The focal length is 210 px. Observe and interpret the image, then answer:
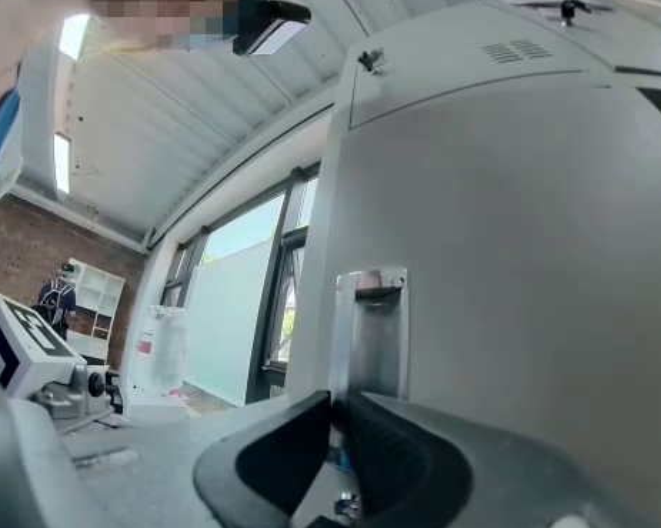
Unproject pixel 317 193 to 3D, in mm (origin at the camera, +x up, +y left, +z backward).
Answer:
(67, 12, -200)

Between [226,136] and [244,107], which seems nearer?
[244,107]

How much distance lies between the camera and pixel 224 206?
2.27 metres

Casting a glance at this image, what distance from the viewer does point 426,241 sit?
12.5 cm

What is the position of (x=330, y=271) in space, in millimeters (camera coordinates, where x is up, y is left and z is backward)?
(-5, 0, -150)

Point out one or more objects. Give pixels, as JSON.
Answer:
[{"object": "grey locker door", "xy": [526, 274]}, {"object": "ring", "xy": [343, 505]}]

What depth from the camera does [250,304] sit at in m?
1.51

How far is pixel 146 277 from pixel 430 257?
4.20m

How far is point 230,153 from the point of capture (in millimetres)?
1892

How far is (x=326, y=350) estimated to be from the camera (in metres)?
0.13

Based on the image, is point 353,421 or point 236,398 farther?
point 236,398

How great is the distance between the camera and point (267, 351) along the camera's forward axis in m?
1.17

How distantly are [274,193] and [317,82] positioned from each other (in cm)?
98.4

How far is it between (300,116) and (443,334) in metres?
1.74

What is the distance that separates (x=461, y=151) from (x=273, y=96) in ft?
6.21

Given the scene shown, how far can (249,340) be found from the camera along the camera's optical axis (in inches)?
54.40

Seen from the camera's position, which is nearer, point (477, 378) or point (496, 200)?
point (477, 378)

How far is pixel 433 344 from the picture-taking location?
0.10m
